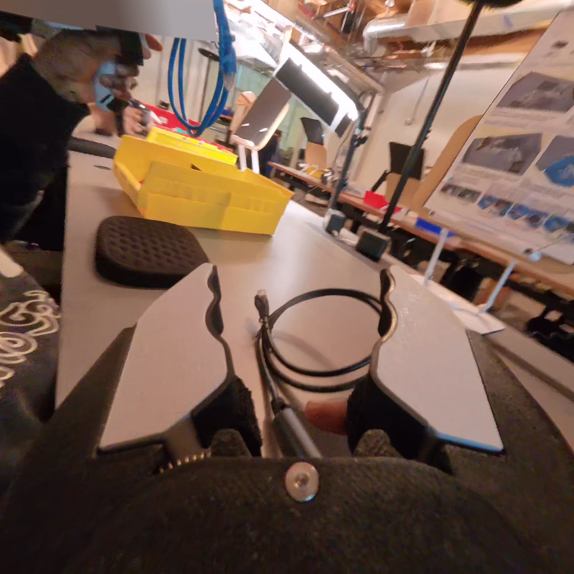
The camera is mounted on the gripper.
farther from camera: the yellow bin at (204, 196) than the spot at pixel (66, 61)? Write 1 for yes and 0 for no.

1

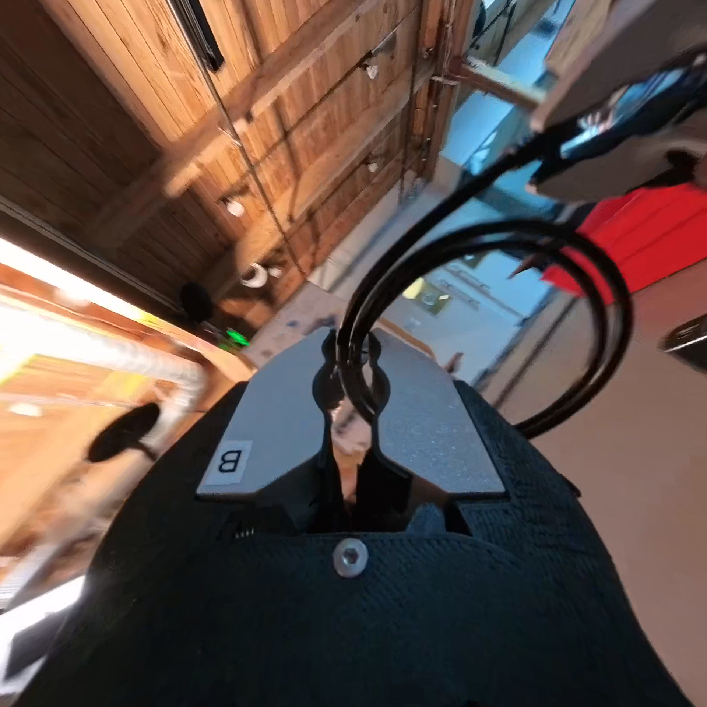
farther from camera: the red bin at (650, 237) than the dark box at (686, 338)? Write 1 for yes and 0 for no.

1

